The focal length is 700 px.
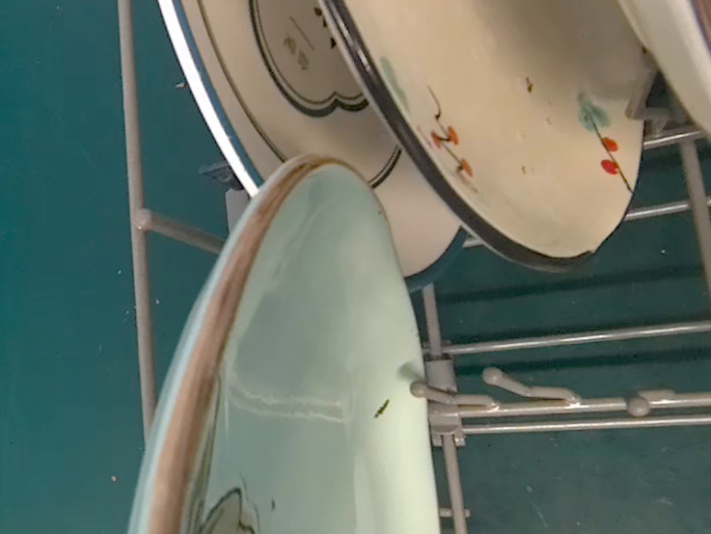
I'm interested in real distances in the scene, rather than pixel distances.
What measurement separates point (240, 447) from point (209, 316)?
4.6 cm

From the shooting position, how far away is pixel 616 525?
0.315 m

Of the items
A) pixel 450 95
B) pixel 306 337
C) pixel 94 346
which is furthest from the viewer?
pixel 94 346

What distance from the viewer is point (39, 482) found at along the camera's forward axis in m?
0.380

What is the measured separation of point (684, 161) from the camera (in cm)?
31.8

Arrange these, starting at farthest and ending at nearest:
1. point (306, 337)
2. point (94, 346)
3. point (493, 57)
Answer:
1. point (94, 346)
2. point (493, 57)
3. point (306, 337)

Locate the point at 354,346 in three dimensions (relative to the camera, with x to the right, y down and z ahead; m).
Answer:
(-0.002, 0.018, 0.175)

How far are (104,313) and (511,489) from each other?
0.710ft

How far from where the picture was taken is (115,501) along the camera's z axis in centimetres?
36.8

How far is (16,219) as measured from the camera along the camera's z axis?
40.4 centimetres

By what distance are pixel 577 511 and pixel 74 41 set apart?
34.7cm

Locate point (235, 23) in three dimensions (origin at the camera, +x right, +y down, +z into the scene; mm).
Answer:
(-29, -54, 167)

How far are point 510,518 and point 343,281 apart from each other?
194mm

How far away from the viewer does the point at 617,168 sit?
0.269m

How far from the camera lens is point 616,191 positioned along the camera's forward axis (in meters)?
0.265

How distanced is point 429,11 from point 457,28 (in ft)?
0.050

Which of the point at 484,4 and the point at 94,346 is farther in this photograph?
the point at 94,346

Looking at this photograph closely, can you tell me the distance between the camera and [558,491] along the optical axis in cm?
31.9

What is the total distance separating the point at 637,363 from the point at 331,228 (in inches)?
7.83

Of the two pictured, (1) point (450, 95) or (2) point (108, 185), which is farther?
(2) point (108, 185)

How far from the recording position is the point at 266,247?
112 millimetres

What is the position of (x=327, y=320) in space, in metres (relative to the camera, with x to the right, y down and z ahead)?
(-0.007, 0.012, 0.161)

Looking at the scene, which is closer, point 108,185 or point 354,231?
point 354,231
